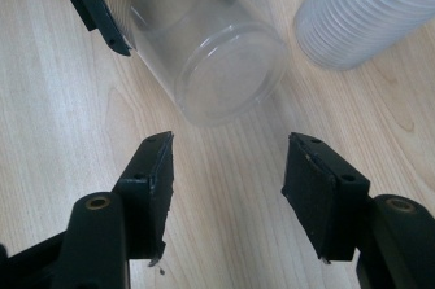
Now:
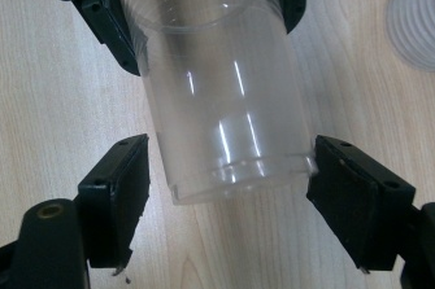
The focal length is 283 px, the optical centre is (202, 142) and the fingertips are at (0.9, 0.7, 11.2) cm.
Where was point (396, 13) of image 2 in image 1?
[309, 22]
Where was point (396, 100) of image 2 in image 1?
[315, 95]
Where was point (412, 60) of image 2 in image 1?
[324, 62]
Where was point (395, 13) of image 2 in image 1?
[307, 23]
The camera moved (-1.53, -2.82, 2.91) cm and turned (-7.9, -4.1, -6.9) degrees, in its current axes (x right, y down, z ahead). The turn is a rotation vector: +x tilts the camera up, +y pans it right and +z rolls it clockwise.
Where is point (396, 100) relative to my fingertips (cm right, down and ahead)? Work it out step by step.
In image 1: (315, 95)
Lens distortion: small
With the camera's turn undone = (315, 95) rotated by (7.9, 4.1, 6.9) degrees = (351, 68)
Disparity in x = 351 - 396 = -45 px
Pixels from centre = 351 - 202 = 149 px
Depth = (focal length × move right - pixels from centre × move ahead) / disparity = (283 × (-1.53) - 149 × 2.91) / (-45) = (-432.99 - 433.59) / (-45) = -866.58 / (-45) = 19.3 cm
Right of the camera ≈ 13.4 cm
Down from the camera ≈ -2.9 cm
From the fingertips = (right, down, depth) - fingertips = (13.4, -2.9, 19.3) - (0.9, 0.7, 11.2) = (12.5, -3.6, 8.1) cm
Between the fingers? no
